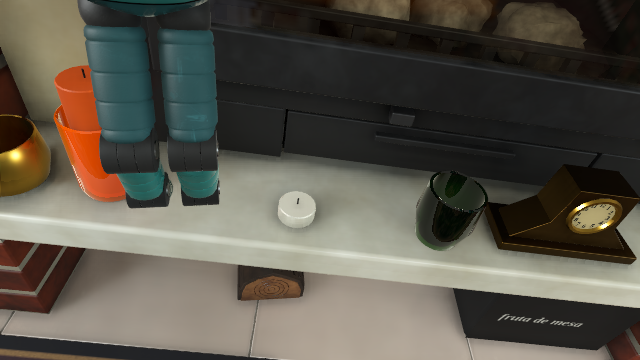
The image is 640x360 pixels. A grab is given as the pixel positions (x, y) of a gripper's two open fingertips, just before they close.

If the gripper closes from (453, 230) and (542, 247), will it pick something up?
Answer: No

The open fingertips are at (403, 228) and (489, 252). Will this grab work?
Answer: No

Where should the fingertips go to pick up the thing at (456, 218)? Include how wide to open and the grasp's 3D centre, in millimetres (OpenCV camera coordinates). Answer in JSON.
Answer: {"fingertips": [[411, 193], [486, 231]], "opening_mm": 79, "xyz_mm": [126, 32, 389]}

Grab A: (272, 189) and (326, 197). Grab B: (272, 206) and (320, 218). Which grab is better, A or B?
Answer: B

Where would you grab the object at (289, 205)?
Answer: [[268, 207], [325, 216]]

